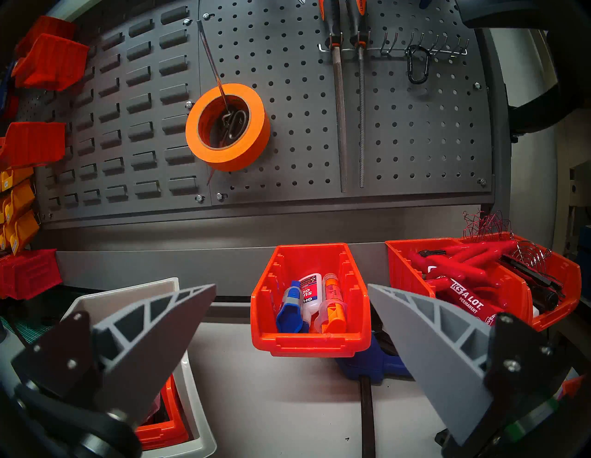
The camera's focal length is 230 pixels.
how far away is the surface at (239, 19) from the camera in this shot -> Around 30.3 cm.
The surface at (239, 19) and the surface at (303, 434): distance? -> Around 56.3 cm.
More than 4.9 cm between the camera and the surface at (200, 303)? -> Yep.
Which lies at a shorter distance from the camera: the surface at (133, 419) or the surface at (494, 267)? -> The surface at (133, 419).
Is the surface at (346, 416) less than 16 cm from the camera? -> Nope.
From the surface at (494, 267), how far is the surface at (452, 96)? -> Around 25.6 cm.
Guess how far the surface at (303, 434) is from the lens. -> Around 20.4 cm.
